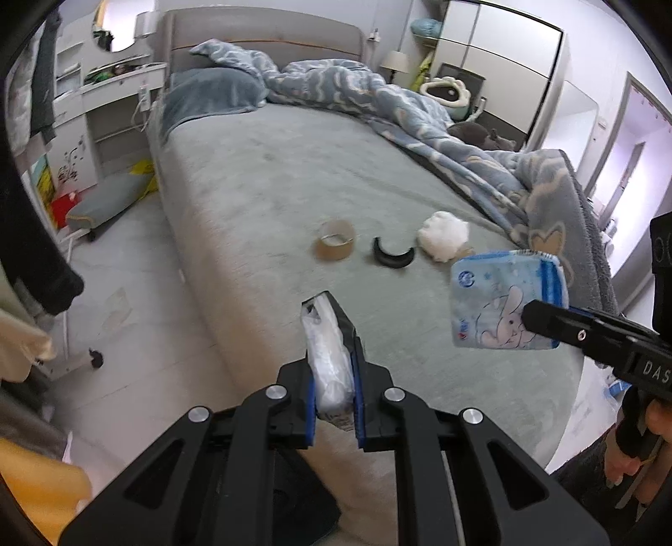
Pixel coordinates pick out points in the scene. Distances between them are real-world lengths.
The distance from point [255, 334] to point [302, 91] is 97cm.
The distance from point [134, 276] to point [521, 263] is 100cm.
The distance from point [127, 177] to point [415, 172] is 138cm.
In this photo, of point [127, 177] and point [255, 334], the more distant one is point [127, 177].
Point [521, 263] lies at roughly 12cm from the camera.
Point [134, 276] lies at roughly 71cm from the camera.
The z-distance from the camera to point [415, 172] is 54cm.
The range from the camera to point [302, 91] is 82cm.
